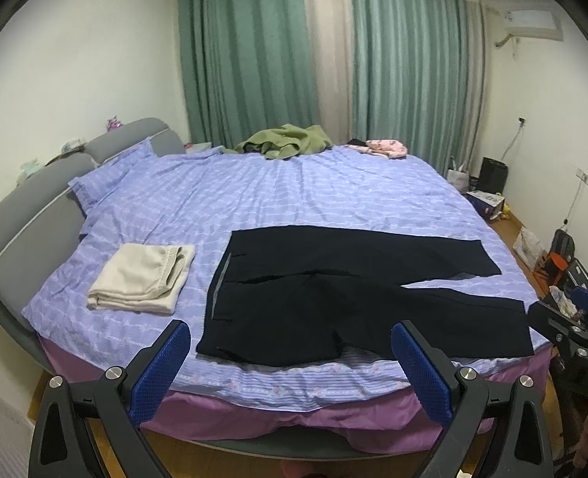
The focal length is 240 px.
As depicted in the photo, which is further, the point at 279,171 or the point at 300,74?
the point at 300,74

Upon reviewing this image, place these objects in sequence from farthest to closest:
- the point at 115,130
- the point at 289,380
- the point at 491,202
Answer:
the point at 491,202
the point at 115,130
the point at 289,380

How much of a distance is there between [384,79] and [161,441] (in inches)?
114.55

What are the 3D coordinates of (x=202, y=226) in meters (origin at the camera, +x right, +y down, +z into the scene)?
(-0.330, -0.049, 0.836)

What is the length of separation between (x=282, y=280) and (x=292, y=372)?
230 mm

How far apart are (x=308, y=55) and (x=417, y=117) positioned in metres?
1.269

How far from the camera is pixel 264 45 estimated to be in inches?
70.99

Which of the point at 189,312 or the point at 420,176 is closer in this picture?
the point at 189,312

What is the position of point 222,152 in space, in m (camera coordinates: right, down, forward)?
(-0.537, -0.658, 1.709)

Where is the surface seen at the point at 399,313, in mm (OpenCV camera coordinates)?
(240, 168, 497)

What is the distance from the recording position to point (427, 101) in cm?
195.4

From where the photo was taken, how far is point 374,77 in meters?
1.901

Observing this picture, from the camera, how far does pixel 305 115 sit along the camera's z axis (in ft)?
7.376

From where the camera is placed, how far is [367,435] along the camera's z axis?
38.8 centimetres

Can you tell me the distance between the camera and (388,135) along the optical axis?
87.48 inches

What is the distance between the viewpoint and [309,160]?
4.499ft

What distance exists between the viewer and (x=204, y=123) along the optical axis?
2304mm

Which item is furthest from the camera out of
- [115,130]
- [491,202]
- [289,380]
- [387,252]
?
[491,202]

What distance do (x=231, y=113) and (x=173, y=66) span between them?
0.945 metres

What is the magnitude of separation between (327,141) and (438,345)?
1.434m

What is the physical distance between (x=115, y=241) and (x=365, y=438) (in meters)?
1.012

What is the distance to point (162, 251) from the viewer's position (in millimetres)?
647

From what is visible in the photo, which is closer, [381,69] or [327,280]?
[327,280]
